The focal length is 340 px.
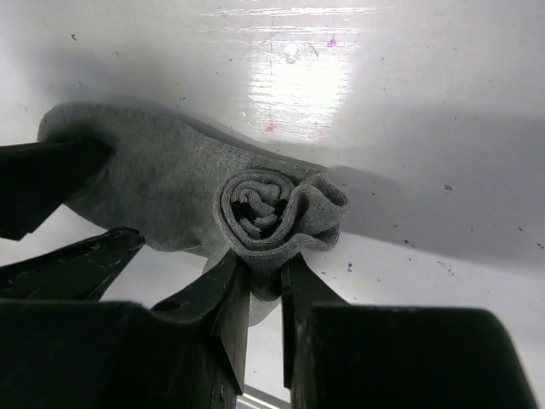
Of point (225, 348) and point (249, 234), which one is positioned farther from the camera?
point (249, 234)

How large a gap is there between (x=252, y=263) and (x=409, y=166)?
0.07 meters

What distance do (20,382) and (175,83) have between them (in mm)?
134

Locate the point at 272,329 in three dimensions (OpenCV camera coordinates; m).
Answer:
(-0.004, 0.086, 0.226)

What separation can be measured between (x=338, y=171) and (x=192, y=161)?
0.229 ft

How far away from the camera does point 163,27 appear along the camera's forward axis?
0.432 feet

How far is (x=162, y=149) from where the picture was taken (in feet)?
0.54

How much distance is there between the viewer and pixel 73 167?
0.17m

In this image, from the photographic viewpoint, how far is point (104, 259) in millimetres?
131

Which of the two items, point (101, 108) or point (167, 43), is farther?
point (101, 108)

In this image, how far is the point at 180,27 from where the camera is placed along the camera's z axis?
0.13 meters

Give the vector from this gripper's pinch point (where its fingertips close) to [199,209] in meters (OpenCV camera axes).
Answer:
(-0.036, -0.015, 0.023)

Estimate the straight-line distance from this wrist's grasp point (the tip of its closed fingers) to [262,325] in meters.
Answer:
0.10

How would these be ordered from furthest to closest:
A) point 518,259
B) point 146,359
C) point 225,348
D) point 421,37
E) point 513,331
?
point 513,331
point 518,259
point 421,37
point 225,348
point 146,359

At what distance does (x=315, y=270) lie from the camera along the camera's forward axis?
177 mm

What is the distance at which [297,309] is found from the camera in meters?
0.07

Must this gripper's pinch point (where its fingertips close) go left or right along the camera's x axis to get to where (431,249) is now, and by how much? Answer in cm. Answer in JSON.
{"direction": "right", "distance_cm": 7.0}

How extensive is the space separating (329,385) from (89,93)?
184 millimetres

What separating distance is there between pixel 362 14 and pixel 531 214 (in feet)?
0.30

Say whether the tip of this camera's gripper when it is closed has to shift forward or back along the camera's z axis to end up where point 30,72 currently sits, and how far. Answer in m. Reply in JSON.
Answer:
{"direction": "forward", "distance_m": 0.026}

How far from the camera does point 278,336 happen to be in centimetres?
22.9

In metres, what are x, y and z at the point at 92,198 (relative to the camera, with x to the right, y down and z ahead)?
(-0.107, -0.003, 0.190)

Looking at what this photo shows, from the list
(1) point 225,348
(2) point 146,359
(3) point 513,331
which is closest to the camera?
(2) point 146,359

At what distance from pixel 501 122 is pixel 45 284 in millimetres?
165

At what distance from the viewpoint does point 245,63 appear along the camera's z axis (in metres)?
0.13

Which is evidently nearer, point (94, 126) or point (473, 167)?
point (473, 167)

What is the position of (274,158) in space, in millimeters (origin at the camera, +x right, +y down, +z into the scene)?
(-2, -19, 146)
